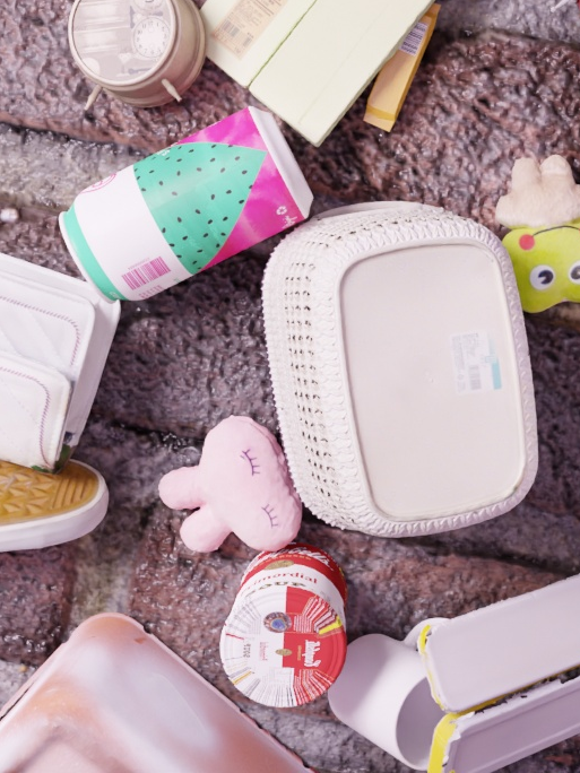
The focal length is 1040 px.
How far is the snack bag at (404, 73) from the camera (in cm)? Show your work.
Edge pixels: (433, 3), (380, 129)
True size: about 10.2 cm
Size in pixels = sqrt((433 - 380)^2 + (129 - 3)^2) = 137 px
Distance = focal length * true size / size in pixels = 1040 * 10.2 / 137 = 77.4 cm
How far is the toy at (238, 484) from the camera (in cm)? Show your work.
Edge pixels: (158, 494), (298, 495)
True size: about 10.6 cm
Size in pixels = sqrt((298 - 158)^2 + (495 - 494)^2) = 140 px
Distance = focal length * true size / size in pixels = 1040 * 10.6 / 140 = 78.7 cm
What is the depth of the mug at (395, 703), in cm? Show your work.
Edge pixels: (424, 620), (424, 770)
True size: about 11.4 cm
Size in pixels = 770 - 620 = 150 px
Distance = focal length * true size / size in pixels = 1040 * 11.4 / 150 = 79.0 cm
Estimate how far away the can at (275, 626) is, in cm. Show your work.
Edge pixels: (287, 545), (286, 708)
True size: about 12.1 cm
Size in pixels = sqrt((287 - 286)^2 + (708 - 545)^2) = 163 px
Distance = focal length * true size / size in pixels = 1040 * 12.1 / 163 = 77.2 cm
